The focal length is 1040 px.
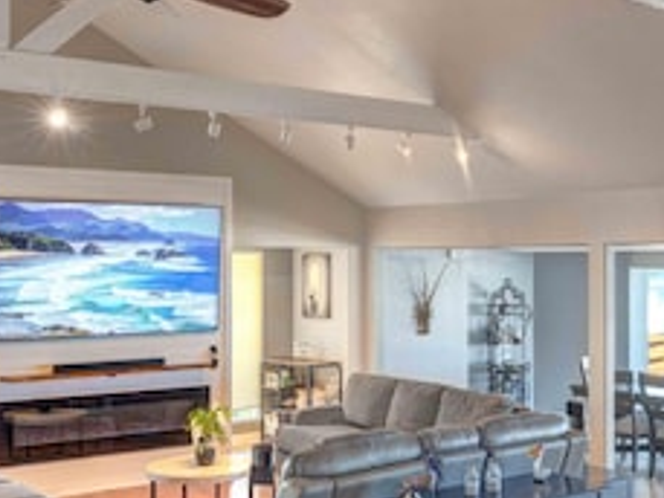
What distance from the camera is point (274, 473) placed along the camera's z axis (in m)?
7.51

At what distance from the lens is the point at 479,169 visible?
8243 millimetres

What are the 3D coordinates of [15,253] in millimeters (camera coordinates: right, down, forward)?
(-2384, 30, 8219)

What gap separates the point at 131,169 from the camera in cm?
884

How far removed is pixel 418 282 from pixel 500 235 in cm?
185

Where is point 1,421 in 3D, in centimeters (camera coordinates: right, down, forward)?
(-248, 131, 818)

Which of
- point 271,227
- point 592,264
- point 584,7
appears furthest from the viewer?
point 271,227

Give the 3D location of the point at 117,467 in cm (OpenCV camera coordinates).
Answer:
(-173, 179, 872)

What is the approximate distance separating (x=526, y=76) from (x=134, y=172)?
12.4 ft

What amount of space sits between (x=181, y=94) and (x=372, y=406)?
130 inches

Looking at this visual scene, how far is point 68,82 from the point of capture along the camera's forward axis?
19.5 ft

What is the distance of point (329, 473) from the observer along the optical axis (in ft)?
15.8

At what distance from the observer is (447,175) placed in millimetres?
8705

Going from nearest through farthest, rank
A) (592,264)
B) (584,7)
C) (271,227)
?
(584,7) → (592,264) → (271,227)

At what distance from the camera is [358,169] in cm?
945

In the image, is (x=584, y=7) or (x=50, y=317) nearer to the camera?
(x=584, y=7)

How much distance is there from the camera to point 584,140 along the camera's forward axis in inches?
273

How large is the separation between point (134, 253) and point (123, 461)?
67.7 inches

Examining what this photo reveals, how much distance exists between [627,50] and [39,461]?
550 centimetres

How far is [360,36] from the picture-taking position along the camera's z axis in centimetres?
688

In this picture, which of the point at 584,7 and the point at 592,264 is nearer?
the point at 584,7

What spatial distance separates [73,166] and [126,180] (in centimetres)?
43

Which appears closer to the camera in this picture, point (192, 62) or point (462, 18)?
point (462, 18)
